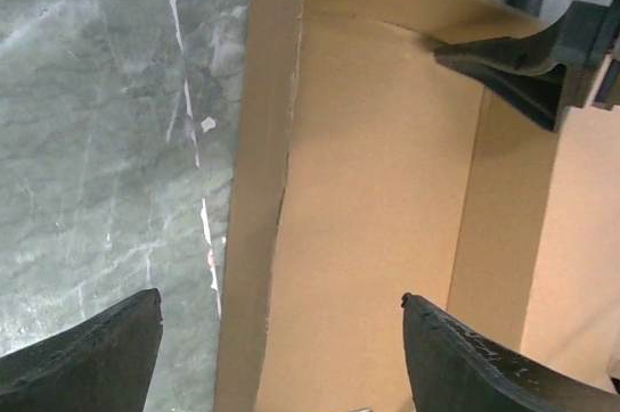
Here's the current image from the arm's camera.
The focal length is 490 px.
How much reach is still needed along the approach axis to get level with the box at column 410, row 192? 15.0 cm
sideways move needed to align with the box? Right 7.7 cm
